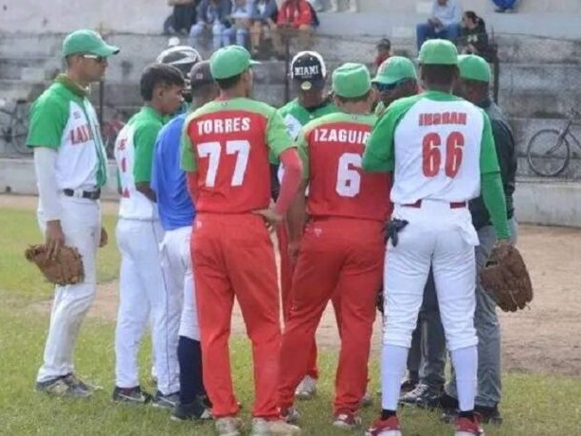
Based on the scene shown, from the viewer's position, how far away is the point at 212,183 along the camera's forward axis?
7661 mm

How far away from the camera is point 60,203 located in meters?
8.61

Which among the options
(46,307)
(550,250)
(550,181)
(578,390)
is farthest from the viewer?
(550,181)

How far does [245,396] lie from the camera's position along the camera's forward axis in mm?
8818

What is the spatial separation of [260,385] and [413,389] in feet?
5.52

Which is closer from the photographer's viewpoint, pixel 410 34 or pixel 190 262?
pixel 190 262

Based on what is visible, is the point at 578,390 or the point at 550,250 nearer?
the point at 578,390

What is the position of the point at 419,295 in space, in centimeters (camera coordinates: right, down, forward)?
(69, 41, 755)

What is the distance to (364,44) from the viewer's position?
2753cm

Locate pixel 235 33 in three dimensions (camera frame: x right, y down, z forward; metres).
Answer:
(-1.09, -3.64, 28.01)

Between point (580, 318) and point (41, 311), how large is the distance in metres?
4.69

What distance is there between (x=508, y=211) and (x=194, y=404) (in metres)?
2.09

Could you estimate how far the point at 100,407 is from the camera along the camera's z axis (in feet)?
27.5

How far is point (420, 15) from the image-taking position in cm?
2848

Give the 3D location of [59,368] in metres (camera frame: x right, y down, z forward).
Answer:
(-1.43, 0.93, 8.75)

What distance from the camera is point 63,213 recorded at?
8.64m

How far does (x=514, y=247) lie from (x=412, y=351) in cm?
170

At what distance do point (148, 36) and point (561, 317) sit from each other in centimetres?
1827

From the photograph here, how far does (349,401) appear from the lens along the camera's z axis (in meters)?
8.04

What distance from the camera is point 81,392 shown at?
8.70 m

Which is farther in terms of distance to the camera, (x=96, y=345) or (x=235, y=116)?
(x=96, y=345)

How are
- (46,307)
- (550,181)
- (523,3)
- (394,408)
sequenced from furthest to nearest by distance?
(523,3) > (550,181) > (46,307) > (394,408)

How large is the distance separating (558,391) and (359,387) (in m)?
1.62
